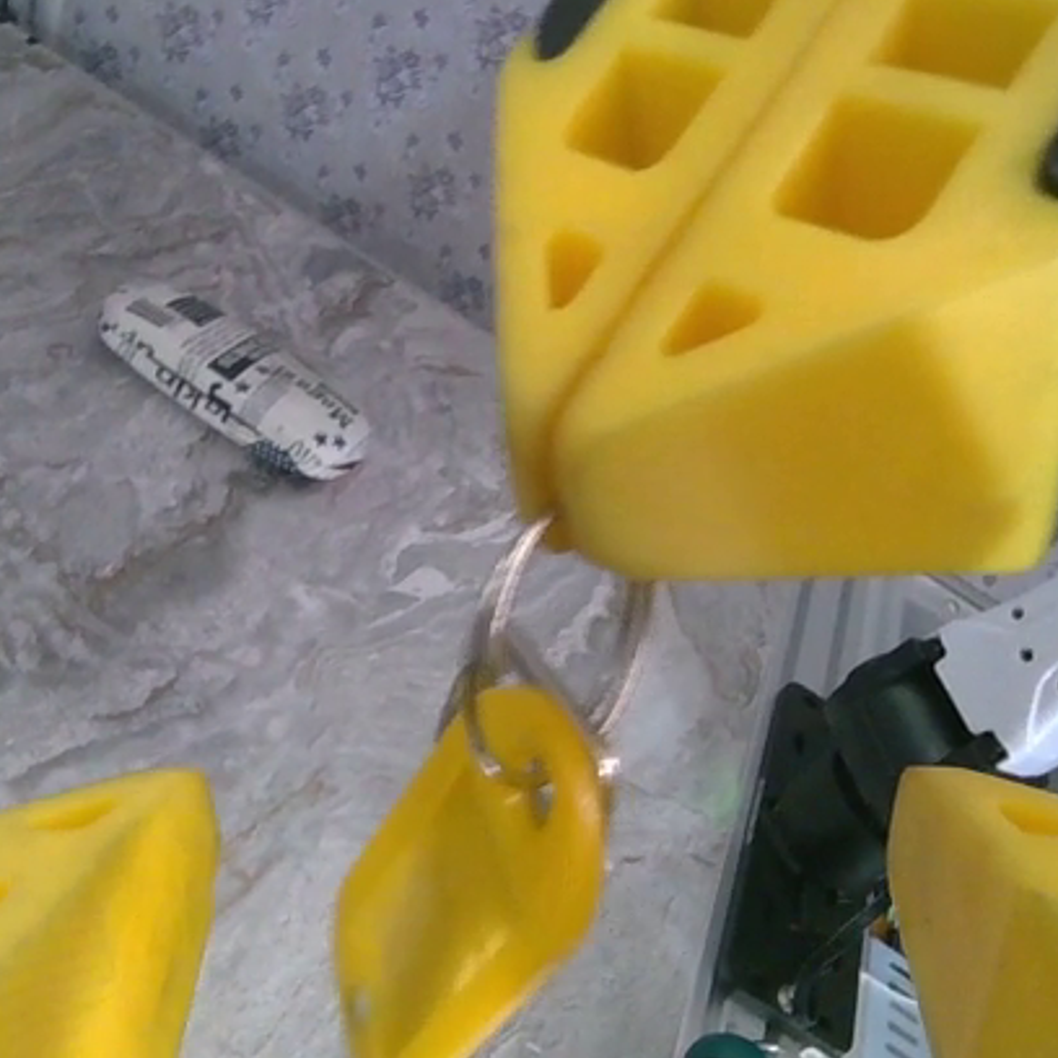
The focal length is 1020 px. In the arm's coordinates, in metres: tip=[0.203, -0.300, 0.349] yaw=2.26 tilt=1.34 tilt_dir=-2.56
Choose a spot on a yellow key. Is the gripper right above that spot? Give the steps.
Yellow key: at (470, 893)
Spot straight below the gripper: (553, 825)
Error right in the image ≈ -0.012 m
Error up in the image ≈ -0.015 m
Image right, in the arm's axes = (cos(yaw), sin(yaw)) = (cos(2.26), sin(2.26)) = (-0.636, 0.772)
Image up, in the arm's axes = (-sin(yaw), cos(yaw)) = (-0.772, -0.636)
Move = error right × image right + error up × image up = -0.012 × (-0.636, 0.772) + (-0.015) × (-0.772, -0.636) = (0.019, 0.000) m
Target = tip + move = (0.203, -0.300) + (0.019, 0.000) = (0.222, -0.300) m
Distance to move = √(0.019² + 0.000²) = 0.019 m
Lined up (within 0.02 m)? 0.019 < 0.02, so yes
